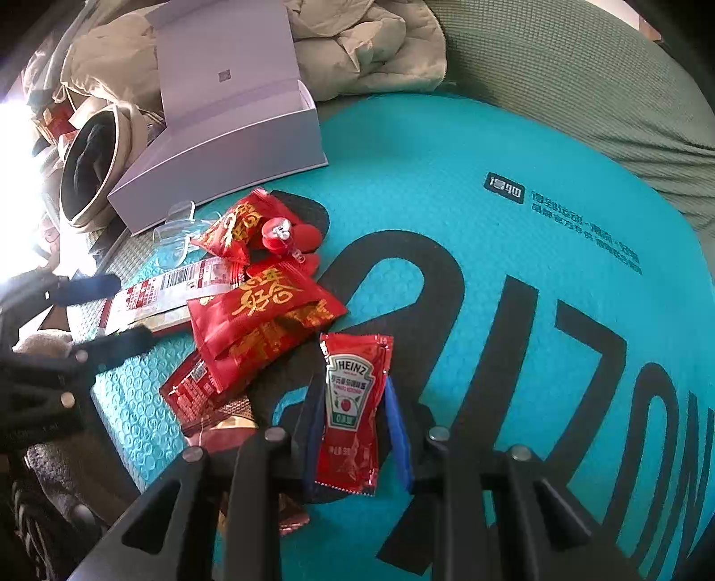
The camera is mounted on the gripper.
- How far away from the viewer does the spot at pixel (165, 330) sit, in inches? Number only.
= 5.5
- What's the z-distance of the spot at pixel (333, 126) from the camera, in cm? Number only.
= 27.9
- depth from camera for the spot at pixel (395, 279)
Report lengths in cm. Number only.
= 15.6
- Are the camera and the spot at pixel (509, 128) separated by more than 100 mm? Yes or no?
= yes
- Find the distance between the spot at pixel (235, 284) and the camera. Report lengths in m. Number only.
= 0.146
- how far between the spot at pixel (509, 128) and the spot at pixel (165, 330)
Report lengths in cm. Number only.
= 44.8
